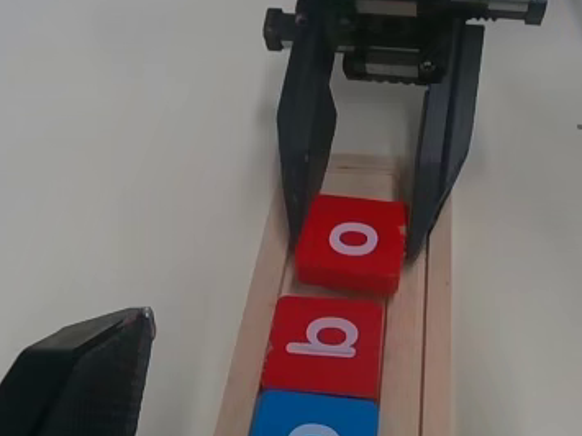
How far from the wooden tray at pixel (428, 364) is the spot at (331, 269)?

38 mm

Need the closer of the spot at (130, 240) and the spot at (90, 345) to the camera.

the spot at (90, 345)

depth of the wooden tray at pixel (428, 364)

173 mm

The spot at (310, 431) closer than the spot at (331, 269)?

yes

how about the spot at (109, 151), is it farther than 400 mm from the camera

no

